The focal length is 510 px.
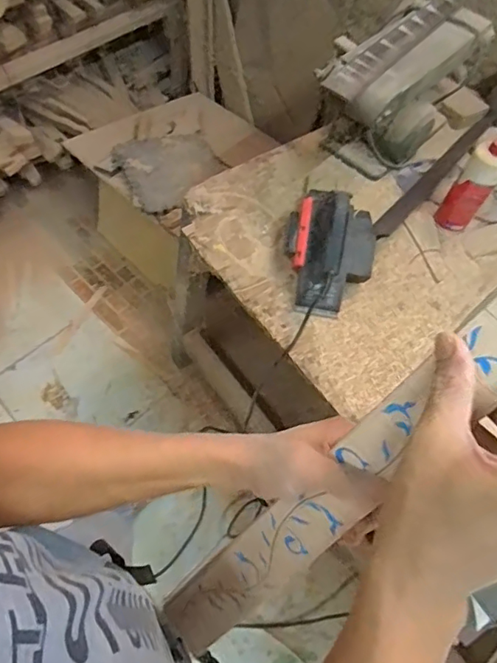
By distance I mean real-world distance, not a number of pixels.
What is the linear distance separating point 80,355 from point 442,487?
138.7cm

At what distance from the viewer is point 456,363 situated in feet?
1.001

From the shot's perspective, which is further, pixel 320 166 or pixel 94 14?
pixel 94 14

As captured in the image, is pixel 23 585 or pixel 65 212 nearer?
pixel 23 585

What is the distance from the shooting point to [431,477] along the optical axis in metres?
0.286

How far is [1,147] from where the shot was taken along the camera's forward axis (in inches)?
57.91

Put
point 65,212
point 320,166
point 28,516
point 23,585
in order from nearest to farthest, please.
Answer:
point 23,585 < point 28,516 < point 320,166 < point 65,212

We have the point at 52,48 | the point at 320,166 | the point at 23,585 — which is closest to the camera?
the point at 23,585

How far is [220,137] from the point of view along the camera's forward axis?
168.7 cm

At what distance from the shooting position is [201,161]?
153.2cm

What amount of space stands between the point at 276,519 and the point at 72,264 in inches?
57.07

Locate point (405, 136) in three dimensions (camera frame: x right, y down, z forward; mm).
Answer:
(311, -393, 1027)

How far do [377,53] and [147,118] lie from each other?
1004mm

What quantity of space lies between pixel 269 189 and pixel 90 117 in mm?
976

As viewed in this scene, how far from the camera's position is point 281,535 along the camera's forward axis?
450 millimetres

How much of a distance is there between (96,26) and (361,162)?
41.62 inches

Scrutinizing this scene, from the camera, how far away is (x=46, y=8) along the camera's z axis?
134.7cm

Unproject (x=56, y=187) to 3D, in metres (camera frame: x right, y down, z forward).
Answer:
(-0.719, -0.539, 1.792)

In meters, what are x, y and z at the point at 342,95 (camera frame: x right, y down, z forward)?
(0.148, -0.379, 0.803)

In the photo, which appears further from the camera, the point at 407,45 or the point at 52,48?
the point at 52,48

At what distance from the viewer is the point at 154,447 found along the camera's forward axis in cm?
41.8

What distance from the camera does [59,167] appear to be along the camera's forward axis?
1.784 metres

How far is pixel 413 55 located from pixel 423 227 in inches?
12.47
